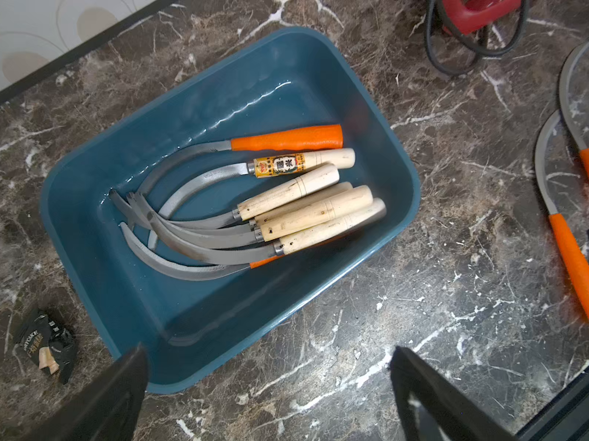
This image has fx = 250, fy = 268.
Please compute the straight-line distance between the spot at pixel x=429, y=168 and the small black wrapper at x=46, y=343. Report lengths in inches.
The distance is about 20.3 in.
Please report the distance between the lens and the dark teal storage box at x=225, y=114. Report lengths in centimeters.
The dark teal storage box at x=225, y=114 sits about 31.5 cm away.
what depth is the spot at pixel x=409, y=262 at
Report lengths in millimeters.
Roughly 344 mm.
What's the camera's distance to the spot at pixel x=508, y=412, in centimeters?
It's 34.3 cm away.
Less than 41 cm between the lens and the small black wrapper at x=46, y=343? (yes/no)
Yes.
